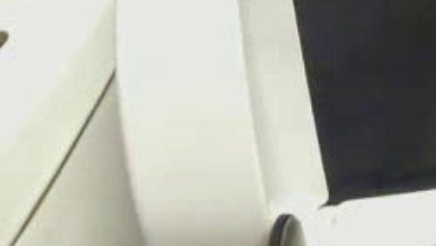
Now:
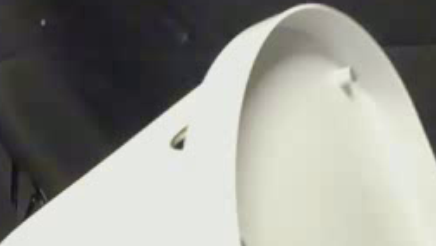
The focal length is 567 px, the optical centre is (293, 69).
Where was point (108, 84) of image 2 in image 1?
out of view
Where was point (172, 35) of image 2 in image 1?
out of view
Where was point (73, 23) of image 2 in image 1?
out of view
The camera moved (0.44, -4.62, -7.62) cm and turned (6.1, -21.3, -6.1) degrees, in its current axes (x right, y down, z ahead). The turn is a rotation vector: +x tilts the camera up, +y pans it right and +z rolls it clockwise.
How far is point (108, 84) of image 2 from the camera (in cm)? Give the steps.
In image 1: out of view, so can't triangulate
Depth by eye ≈ 93.7 cm
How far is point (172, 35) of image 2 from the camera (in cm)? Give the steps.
In image 1: out of view, so can't triangulate
Depth by eye ≈ 86.6 cm
